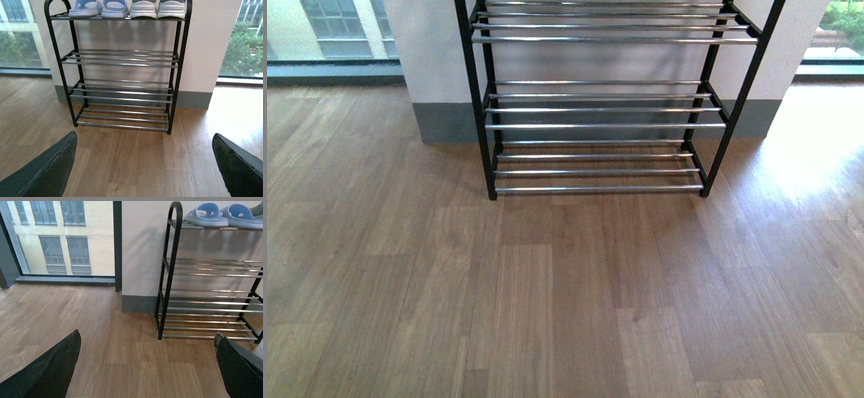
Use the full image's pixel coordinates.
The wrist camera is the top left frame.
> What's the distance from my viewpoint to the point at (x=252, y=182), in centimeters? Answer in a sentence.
The point at (x=252, y=182) appears at a camera distance of 7.0 cm.
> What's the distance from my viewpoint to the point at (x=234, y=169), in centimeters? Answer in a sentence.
The point at (x=234, y=169) appears at a camera distance of 7.9 cm.
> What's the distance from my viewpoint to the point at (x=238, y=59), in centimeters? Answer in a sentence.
The point at (x=238, y=59) appears at a camera distance of 118.8 cm.
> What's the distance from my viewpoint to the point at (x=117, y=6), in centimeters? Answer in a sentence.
The point at (x=117, y=6) appears at a camera distance of 54.6 cm.
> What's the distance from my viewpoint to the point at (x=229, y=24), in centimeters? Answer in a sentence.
The point at (x=229, y=24) appears at a camera distance of 71.2 cm.
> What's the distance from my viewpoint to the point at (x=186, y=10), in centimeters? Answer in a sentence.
The point at (x=186, y=10) appears at a camera distance of 53.7 cm.
